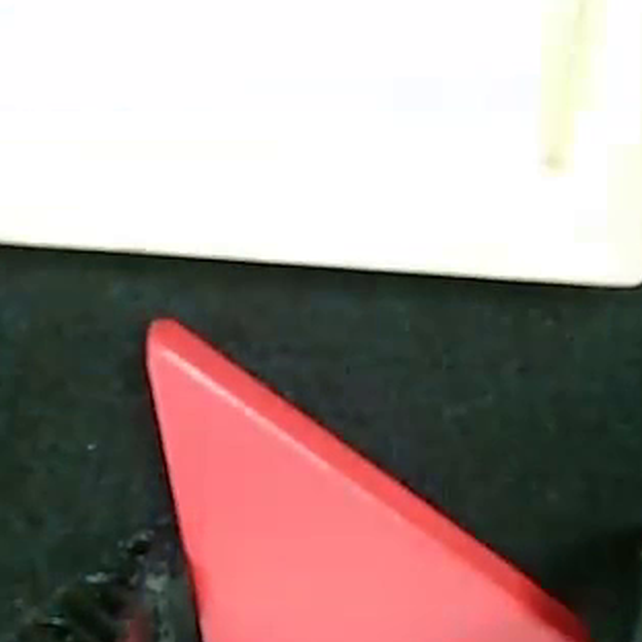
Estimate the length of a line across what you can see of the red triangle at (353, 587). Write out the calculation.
Actual size ~ 4.1 cm
Opposite edges: (197, 619), (504, 558)
Size in the image = sqrt((504 - 197)**2 + (619 - 558)**2) = 313 px
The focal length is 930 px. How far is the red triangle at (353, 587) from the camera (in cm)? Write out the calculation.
Depth = focal length * actual size / size in the image = 930 * 4.1 / 313 = 12.2 cm
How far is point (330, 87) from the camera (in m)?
0.096
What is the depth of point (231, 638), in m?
0.121
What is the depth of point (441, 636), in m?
0.119
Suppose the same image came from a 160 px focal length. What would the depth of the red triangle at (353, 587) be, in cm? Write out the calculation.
Depth = focal length * actual size / size in the image = 160 * 4.1 / 313 = 2.1 cm
